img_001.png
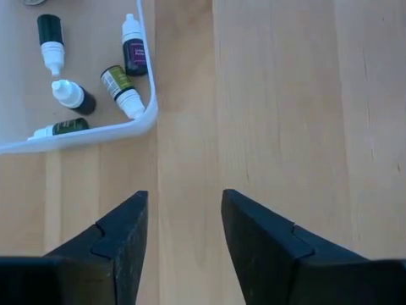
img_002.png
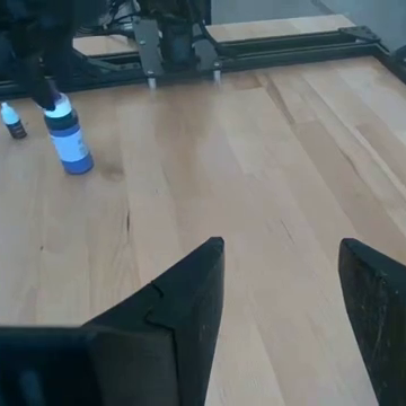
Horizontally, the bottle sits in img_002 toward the left.
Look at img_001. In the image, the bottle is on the left.
